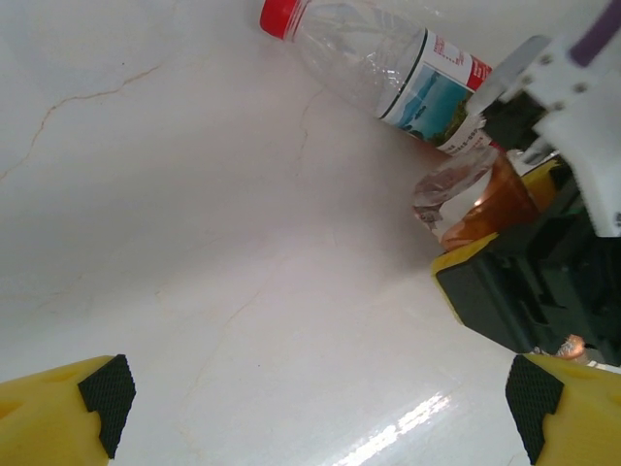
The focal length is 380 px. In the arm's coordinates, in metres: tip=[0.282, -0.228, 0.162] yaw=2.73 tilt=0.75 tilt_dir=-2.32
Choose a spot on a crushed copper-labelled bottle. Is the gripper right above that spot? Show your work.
Crushed copper-labelled bottle: pixel (475, 196)
Going straight down, the gripper lands at: (247, 350)
Gap right in the picture ~ 0.101 m
Gap up in the picture ~ 0.074 m
Picture right, in the arm's axes = (cos(yaw), sin(yaw)) = (cos(2.73), sin(2.73)) = (-0.916, 0.400)
Picture up, in the arm's axes = (-sin(yaw), cos(yaw)) = (-0.400, -0.916)
Move = gap right * picture right + gap up * picture up = 0.101 * (-0.916, 0.400) + 0.074 * (-0.400, -0.916) = (-0.122, -0.027) m
Target = tip + move = (0.282, -0.228) + (-0.122, -0.027) = (0.160, -0.255) m
Length of the move = sqrt((-0.122)**2 + (-0.027)**2) = 0.125 m
Lined up (within 0.02 m)? 0.125 >= 0.02, so no
